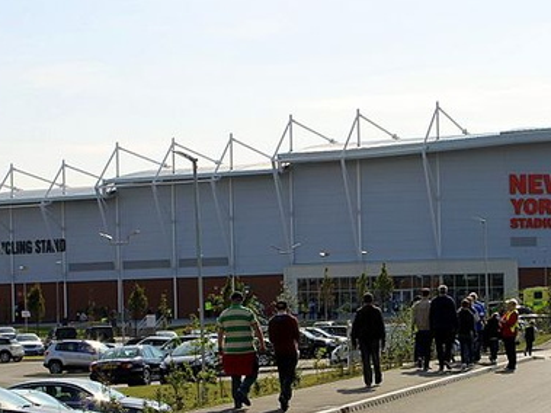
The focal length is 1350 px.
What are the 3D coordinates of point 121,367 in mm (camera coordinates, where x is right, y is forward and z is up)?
(-4511, 40083, -4715)

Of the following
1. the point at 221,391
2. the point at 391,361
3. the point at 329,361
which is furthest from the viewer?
the point at 329,361

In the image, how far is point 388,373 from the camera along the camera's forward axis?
27.7 metres

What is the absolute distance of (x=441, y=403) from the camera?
808 inches

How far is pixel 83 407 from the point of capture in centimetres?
2598

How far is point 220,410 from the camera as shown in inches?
768

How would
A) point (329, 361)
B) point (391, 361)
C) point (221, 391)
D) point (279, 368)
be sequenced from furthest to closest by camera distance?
point (329, 361) > point (391, 361) > point (221, 391) > point (279, 368)

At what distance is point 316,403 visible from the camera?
66.0 ft

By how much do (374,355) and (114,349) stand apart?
63.8ft

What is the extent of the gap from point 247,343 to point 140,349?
23.4 meters

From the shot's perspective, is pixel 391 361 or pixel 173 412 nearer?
pixel 173 412

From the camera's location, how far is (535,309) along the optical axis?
66556 millimetres

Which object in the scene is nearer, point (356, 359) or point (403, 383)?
point (403, 383)

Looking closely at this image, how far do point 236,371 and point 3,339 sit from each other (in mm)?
46493

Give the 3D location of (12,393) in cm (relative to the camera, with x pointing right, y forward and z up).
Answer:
(-453, 2371, -323)

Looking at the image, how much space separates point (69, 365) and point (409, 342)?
21596mm

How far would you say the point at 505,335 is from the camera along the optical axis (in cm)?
2876

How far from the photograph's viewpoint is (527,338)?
1344 inches

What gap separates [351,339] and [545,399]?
655cm

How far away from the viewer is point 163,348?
4407 centimetres

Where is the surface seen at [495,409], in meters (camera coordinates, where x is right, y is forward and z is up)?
(3.13, 19.15, -2.89)

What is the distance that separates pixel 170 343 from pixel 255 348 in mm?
22404

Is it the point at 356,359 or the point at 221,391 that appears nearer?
the point at 221,391
